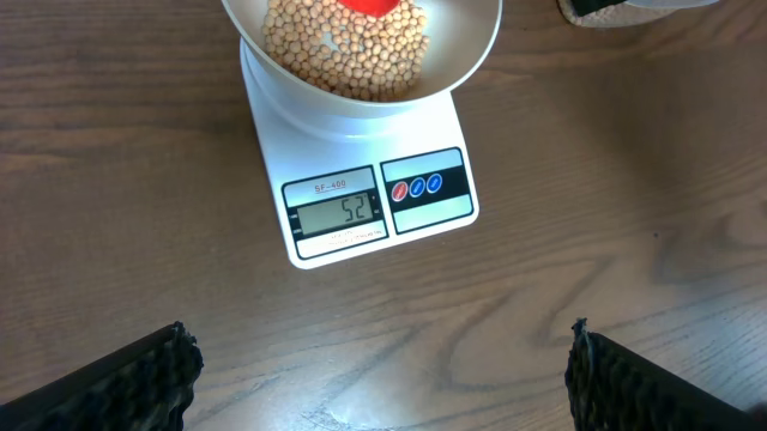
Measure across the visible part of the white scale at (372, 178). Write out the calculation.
True size ~ 14.9 cm
Edges: (264, 157), (455, 110)
Size in pixels = sqrt((455 - 264)**2 + (157 - 110)**2) = 197 px
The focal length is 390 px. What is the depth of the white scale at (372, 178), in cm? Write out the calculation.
Distance = focal length * true size / size in pixels = 390 * 14.9 / 197 = 29.5 cm
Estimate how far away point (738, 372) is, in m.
0.38
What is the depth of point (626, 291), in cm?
35.4
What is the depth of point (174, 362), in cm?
8.7
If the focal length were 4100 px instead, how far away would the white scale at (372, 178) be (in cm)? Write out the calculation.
Distance = focal length * true size / size in pixels = 4100 * 14.9 / 197 = 310.1 cm
